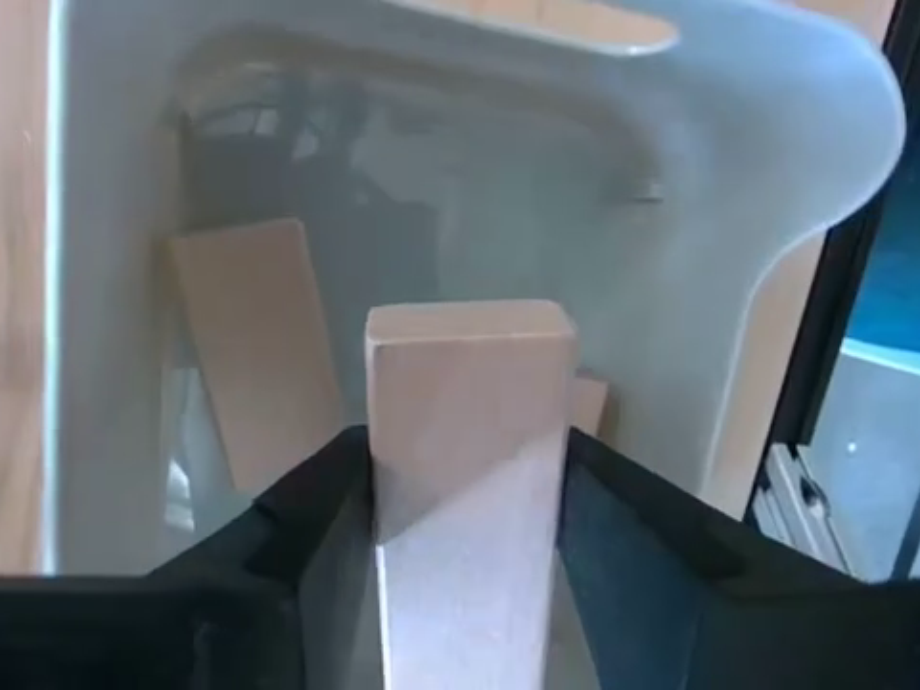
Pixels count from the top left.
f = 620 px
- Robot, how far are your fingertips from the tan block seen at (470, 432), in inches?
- 0.7 in
